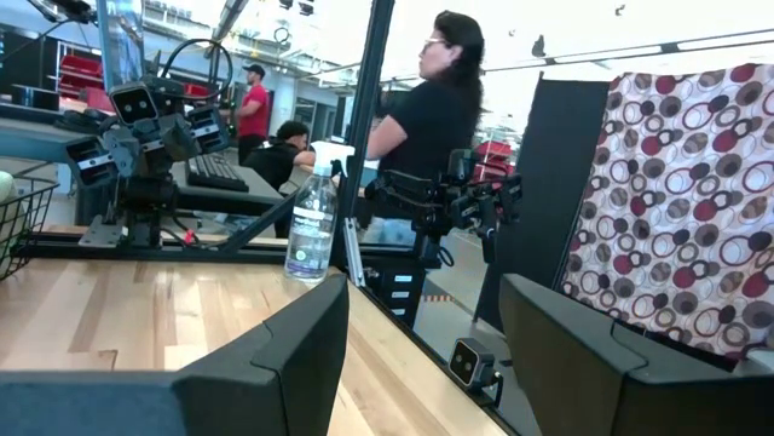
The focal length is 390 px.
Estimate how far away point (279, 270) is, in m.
0.748
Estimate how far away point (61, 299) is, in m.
0.489
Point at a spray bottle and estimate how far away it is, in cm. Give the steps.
Position in the image: (310, 241)
Opposite edges: (301, 280), (330, 147)
Size in the image = √((330 - 301)² + (280 - 147)²) = 136 px
Physical size ≈ 24.9 cm
Depth = focal length × physical size / size in the image = 390 × 24.9 / 136 = 71.4 cm
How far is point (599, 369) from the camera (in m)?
0.064
